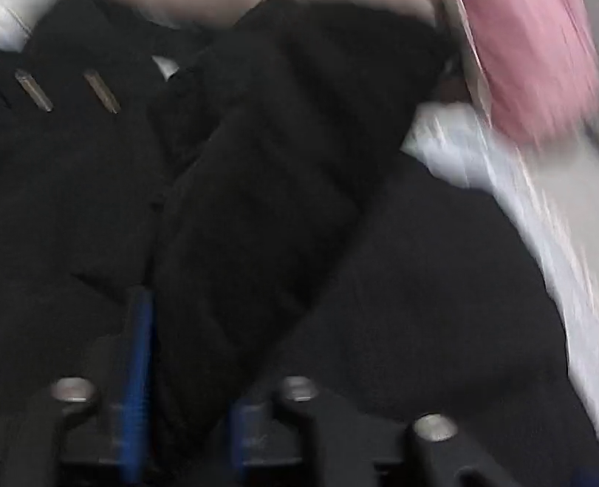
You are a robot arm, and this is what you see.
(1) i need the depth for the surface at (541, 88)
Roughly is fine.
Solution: About 0.64 m from the camera.
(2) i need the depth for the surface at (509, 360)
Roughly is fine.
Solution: About 0.28 m from the camera.
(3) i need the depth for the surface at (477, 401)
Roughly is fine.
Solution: About 0.26 m from the camera.
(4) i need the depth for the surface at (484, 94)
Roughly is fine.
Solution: About 0.64 m from the camera.
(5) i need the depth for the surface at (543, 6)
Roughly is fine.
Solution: About 0.67 m from the camera.
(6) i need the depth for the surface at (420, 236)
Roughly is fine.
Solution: About 0.32 m from the camera.
